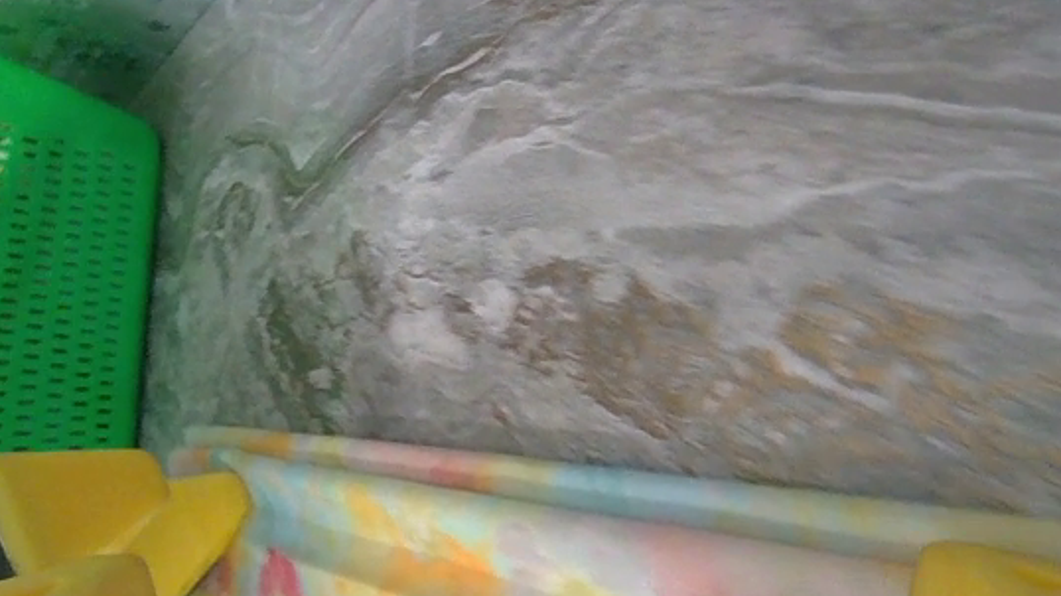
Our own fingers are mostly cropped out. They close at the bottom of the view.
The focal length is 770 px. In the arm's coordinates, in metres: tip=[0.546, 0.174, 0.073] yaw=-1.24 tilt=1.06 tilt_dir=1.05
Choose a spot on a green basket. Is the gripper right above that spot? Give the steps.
Green basket: pixel (40, 263)
Going straight down, the gripper lands at: (746, 565)
Gap right in the image ≈ -0.350 m
Gap up in the image ≈ 0.130 m
Image right, in the arm's axes = (cos(yaw), sin(yaw)) = (cos(-1.24), sin(-1.24)) = (0.325, -0.946)
Image up, in the arm's axes = (-sin(yaw), cos(yaw)) = (0.946, 0.325)
Move = gap right * image right + gap up * image up = -0.350 * (0.325, -0.946) + 0.130 * (0.946, 0.325) = (0.009, 0.373) m
Goal = tip + move = (0.546, 0.174) + (0.009, 0.373) = (0.555, 0.547) m
Distance to move = sqrt(0.009^2 + 0.373^2) = 0.373 m
Lined up (within 0.02 m)? 0.373 >= 0.02, so no
